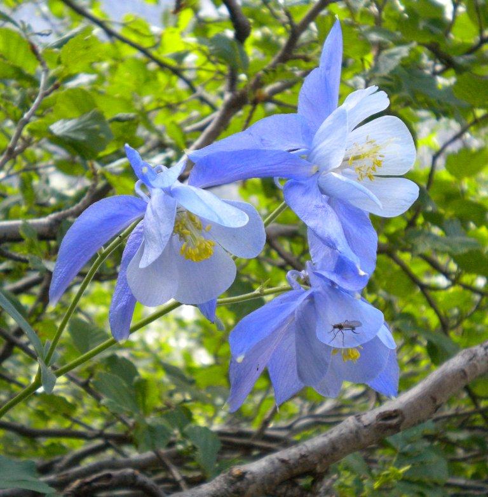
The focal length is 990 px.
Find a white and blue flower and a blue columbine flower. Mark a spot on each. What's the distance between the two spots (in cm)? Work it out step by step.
White and blue flower: at (162, 242), depth ≈ 23.9 cm
Blue columbine flower: at (325, 160), depth ≈ 25.7 cm
Offset in the image plane ≈ 4.6 cm
Depth offset = 25.7 − 23.9 = 1.8 cm
Total distance = √(offset in the image plane² + depth offset²) = √(4.6² + 1.8²) = 4.9 cm
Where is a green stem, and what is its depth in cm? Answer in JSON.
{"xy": [83, 288], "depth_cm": 25.4}
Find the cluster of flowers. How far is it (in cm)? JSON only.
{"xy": [224, 228], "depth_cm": 26.3}
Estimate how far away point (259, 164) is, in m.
0.245
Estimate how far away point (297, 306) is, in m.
0.269
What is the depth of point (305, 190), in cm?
25.7
